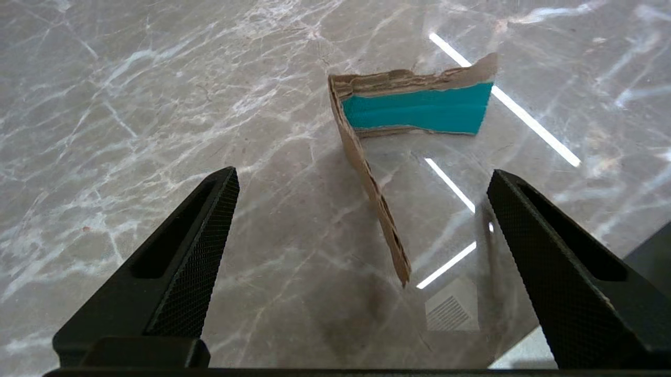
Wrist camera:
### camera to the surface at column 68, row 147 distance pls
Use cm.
Approximately 17.7 centimeters

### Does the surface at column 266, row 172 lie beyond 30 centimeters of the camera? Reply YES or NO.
NO

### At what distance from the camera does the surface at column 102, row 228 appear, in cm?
Approximately 15.8 centimeters

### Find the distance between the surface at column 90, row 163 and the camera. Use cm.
Approximately 17.2 centimeters

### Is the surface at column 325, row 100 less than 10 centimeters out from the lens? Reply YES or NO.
NO

